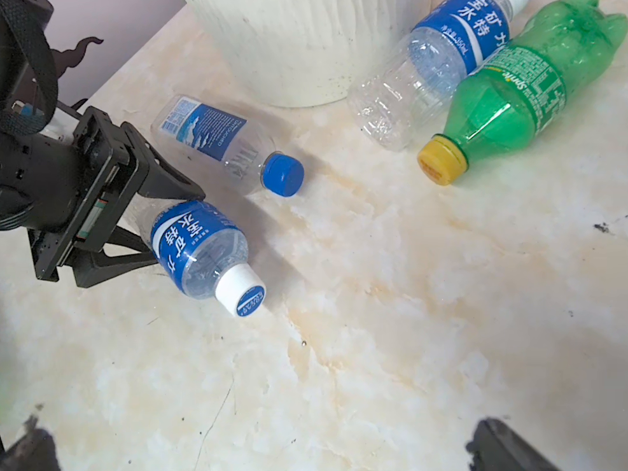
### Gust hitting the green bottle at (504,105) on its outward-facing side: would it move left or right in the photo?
left

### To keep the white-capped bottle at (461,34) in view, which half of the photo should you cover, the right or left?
left

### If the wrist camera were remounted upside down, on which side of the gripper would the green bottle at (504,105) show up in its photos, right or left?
left

